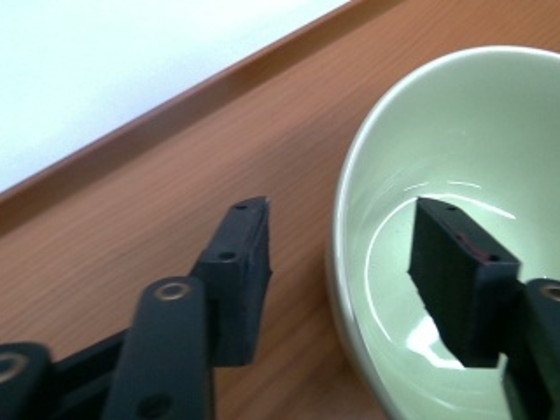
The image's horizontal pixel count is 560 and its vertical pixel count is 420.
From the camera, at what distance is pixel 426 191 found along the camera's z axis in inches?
5.82

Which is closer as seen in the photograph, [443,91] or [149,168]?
[443,91]

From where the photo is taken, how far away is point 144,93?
0.15 m

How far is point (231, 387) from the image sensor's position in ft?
0.42

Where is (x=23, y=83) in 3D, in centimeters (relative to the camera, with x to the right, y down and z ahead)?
(-9.5, -4.7, 14.5)

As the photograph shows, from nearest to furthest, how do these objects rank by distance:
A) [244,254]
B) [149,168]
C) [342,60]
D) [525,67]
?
[244,254] < [525,67] < [149,168] < [342,60]

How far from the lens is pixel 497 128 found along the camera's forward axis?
12.9 centimetres

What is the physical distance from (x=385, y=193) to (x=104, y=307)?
106 mm

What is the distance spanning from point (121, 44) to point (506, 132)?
0.497 ft

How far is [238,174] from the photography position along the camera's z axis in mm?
147

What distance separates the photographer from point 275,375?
0.13 meters

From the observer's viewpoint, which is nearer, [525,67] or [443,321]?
[443,321]

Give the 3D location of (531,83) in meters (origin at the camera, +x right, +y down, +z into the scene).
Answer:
(0.077, -0.039, 0.111)

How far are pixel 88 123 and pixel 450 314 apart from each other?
138 mm

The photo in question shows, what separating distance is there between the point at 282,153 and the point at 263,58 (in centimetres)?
4.0

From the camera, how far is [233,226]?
8.8 centimetres

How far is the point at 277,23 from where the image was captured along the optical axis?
17.1 cm
